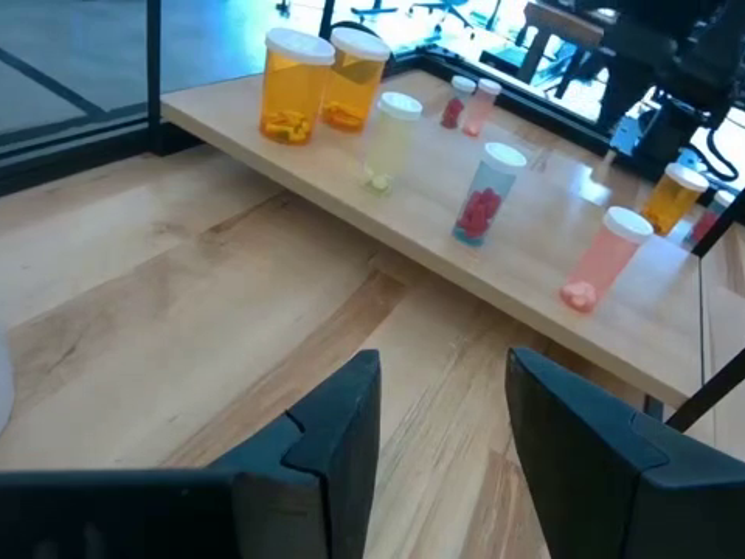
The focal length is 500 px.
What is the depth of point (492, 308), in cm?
35.3
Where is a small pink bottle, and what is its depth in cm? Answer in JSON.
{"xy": [480, 106], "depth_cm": 59.1}
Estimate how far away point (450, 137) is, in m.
0.451
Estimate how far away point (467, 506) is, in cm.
23.3
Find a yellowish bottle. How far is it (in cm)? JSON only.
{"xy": [301, 53], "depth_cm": 31.1}
